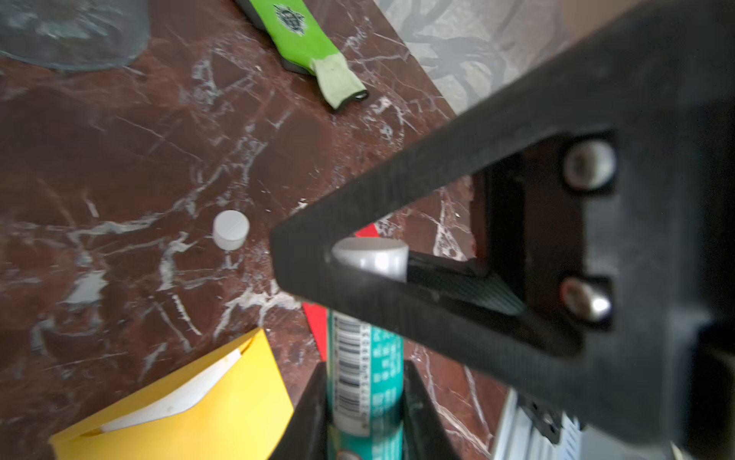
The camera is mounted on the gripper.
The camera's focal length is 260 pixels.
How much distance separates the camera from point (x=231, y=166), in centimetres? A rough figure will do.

approx. 24 cm

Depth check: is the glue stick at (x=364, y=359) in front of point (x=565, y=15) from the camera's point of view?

yes

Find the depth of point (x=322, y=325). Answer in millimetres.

approx. 225 mm

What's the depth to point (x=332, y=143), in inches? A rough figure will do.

approx. 12 in

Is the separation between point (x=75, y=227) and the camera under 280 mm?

yes

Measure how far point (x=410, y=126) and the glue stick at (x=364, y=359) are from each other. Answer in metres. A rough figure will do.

approx. 0.41 m

